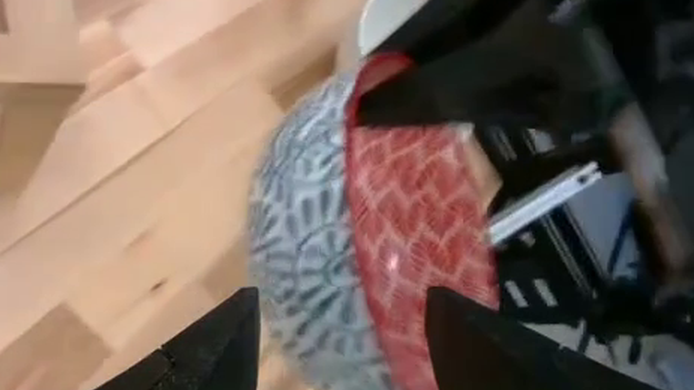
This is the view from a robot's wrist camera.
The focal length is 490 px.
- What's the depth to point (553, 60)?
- around 156 millimetres
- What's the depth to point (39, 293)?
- around 281 millimetres
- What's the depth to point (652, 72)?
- around 152 millimetres
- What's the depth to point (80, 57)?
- around 166 millimetres
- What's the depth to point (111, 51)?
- around 347 millimetres
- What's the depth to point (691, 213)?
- around 134 millimetres
